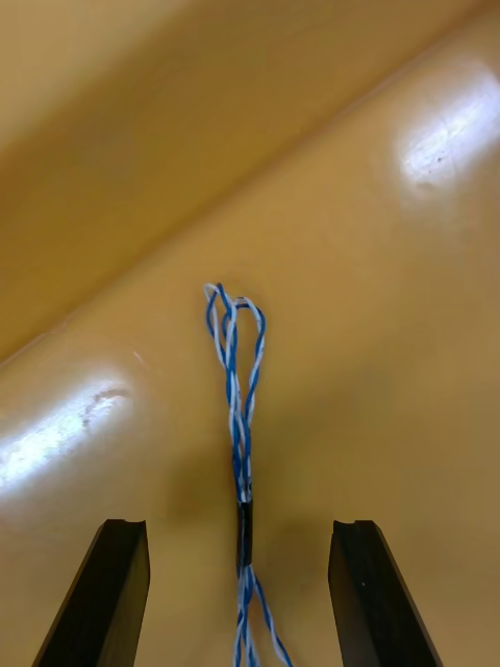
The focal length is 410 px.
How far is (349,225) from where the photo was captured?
11.1 centimetres

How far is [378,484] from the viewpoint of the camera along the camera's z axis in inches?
4.53

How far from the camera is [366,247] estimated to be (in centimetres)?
11.1

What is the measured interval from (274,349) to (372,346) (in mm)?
27

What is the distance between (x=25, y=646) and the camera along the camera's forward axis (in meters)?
0.126

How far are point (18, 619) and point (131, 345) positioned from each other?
93mm

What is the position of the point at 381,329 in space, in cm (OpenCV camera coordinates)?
(3.8, -0.1, 11.2)

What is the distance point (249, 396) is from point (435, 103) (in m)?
0.093

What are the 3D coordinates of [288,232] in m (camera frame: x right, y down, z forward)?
(0.013, -0.027, 0.112)

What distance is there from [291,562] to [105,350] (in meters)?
0.081

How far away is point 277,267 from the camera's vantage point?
11.3cm

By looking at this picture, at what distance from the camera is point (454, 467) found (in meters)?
0.113

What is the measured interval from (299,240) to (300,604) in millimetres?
105

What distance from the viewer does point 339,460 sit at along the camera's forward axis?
11.5 cm

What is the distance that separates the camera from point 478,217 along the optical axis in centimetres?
10.9

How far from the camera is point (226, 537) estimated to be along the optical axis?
0.390 ft

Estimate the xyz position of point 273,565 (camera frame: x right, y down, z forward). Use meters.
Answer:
(0.009, 0.068, 0.119)
